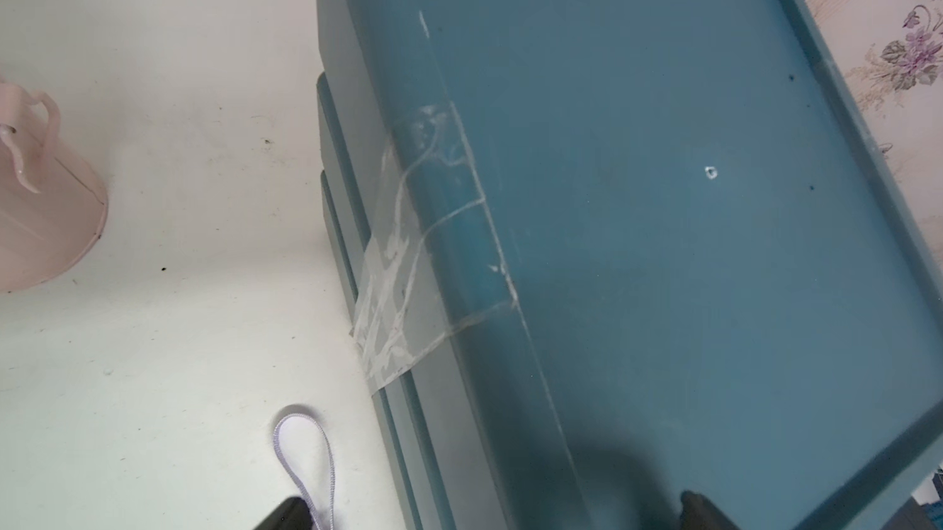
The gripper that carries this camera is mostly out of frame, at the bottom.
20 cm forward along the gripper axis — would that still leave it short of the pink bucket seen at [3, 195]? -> nope
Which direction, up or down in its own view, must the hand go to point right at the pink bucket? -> up
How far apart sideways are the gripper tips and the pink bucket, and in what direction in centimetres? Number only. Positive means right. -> -22.4
